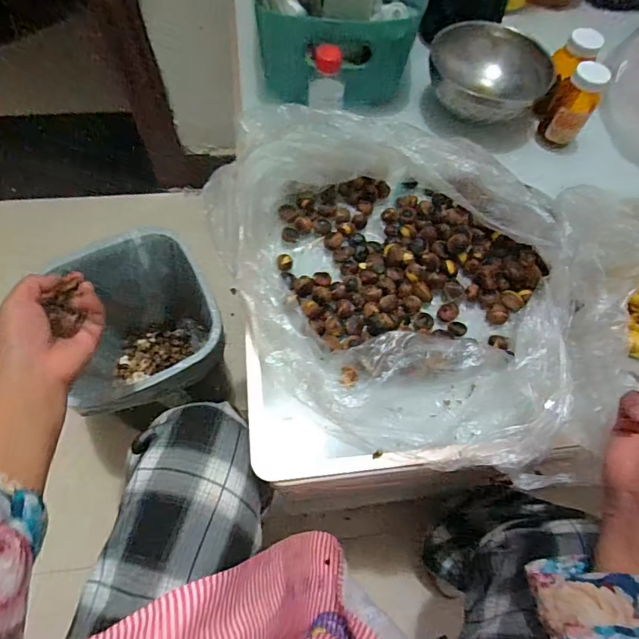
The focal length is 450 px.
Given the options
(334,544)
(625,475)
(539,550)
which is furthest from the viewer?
(334,544)

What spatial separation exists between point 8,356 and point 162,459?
5.80 inches

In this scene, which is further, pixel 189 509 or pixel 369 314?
pixel 369 314

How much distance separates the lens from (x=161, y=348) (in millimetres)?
872

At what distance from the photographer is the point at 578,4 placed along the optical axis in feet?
2.348

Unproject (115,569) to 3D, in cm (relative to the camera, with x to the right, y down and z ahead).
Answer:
(-15.8, 19.4, 35.1)

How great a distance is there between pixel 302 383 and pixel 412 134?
0.901ft

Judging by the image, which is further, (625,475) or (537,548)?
(537,548)

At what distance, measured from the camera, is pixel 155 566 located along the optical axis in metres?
0.343

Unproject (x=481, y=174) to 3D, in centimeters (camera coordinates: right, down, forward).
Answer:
(15.5, -13.8, 43.3)

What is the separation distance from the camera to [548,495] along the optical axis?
595 mm

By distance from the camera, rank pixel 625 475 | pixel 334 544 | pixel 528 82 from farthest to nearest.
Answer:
1. pixel 528 82
2. pixel 334 544
3. pixel 625 475

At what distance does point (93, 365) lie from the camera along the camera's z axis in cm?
80.7

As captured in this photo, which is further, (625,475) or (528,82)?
(528,82)

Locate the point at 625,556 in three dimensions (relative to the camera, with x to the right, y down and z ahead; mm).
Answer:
(218, 169, 322)

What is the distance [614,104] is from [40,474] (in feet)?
2.555

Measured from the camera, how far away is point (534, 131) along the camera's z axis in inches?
23.96

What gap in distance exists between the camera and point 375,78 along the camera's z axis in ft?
1.829

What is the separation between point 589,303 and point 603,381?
0.234 ft

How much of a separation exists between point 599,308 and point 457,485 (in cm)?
36.5

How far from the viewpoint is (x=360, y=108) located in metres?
0.581

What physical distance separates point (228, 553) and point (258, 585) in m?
0.062

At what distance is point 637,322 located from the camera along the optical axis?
475mm
